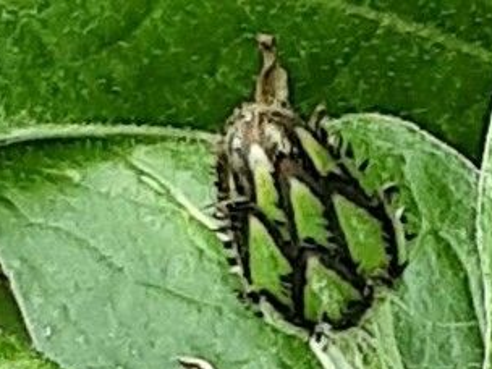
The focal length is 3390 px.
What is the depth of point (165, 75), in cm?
39.9
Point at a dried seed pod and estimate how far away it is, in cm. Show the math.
Position in the image: (301, 211)
Edge pixels: (259, 39), (350, 324)
Apparent size = sqrt((350 - 259)^2 + (324 - 39)^2) = 299 px
True size: about 2.5 cm
Distance = focal length * true size / apparent size = 3390 * 2.5 / 299 = 28.3 cm
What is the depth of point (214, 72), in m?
0.40
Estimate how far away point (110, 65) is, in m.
0.40
